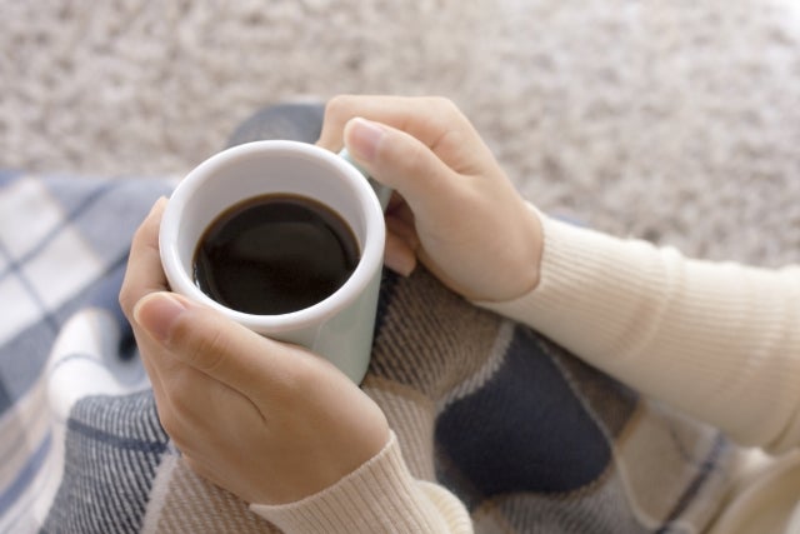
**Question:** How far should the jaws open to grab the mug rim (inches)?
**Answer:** Approximately 3.2 inches

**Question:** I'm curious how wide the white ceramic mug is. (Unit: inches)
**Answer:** Approximately 3.5 inches

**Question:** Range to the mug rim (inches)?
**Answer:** Approximately 18.9 inches

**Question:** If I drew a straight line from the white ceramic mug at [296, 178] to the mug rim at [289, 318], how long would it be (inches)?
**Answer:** Approximately 2.8 inches

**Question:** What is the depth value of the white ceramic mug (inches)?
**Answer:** Approximately 20.7 inches

